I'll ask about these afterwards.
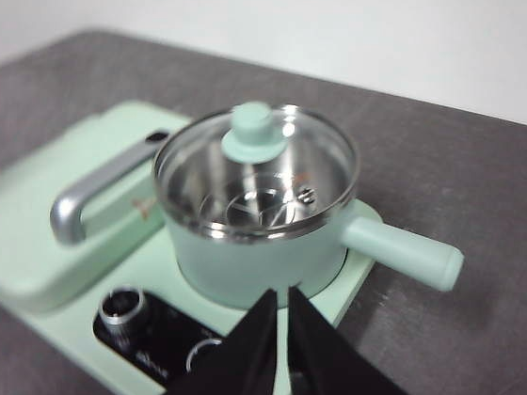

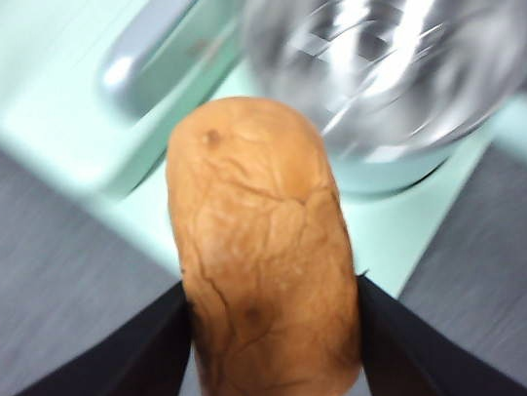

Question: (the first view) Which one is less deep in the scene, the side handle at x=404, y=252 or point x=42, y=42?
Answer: the side handle at x=404, y=252

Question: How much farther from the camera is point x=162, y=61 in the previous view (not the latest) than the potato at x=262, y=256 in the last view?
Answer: 73.5 cm

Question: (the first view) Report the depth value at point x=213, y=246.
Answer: 28.7 cm

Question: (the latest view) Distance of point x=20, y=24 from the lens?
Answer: 30.3 cm

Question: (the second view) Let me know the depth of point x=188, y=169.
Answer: 11.3 cm

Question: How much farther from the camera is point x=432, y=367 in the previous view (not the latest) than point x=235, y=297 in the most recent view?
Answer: 24.2 cm

